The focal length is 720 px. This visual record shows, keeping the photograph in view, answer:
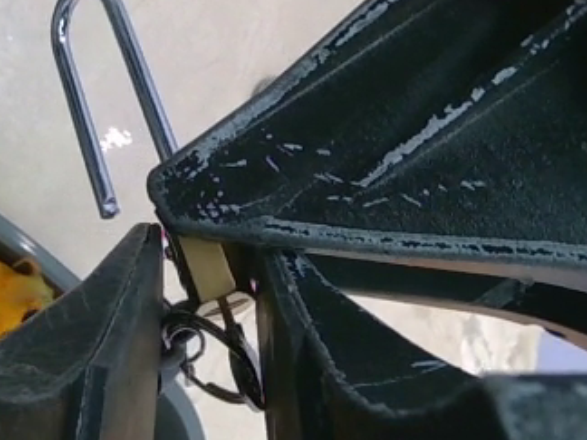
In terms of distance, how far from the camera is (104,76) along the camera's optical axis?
1.203ft

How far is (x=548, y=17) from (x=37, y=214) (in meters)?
0.273

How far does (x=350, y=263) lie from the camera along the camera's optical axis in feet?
0.492

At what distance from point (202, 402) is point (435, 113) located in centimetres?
31.6

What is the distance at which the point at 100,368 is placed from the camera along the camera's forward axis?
78 millimetres

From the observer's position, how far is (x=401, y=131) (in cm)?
12.4

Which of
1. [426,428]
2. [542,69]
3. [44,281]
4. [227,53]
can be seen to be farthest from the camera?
[227,53]

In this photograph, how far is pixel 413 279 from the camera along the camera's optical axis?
5.99 inches

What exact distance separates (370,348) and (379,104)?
5.3 cm

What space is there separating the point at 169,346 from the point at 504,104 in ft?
0.261

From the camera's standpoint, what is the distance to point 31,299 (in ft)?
0.796

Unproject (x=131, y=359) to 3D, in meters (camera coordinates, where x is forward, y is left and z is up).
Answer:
(0.098, 0.022, -0.019)

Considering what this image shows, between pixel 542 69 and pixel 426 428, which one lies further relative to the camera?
pixel 542 69

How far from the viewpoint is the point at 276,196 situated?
0.405ft

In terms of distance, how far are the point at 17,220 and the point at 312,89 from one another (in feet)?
0.796

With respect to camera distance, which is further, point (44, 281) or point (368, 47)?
point (44, 281)

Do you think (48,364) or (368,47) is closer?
(48,364)

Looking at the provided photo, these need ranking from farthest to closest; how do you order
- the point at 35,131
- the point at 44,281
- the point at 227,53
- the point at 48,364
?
the point at 227,53 → the point at 35,131 → the point at 44,281 → the point at 48,364

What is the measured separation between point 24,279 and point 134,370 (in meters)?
0.162

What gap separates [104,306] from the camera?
0.318 ft

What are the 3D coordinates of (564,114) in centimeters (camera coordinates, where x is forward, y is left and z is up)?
(12.0, -4.4, 1.7)

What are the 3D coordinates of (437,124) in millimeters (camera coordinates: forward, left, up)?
(121, -24, 16)

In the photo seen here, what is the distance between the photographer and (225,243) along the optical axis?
0.132 m
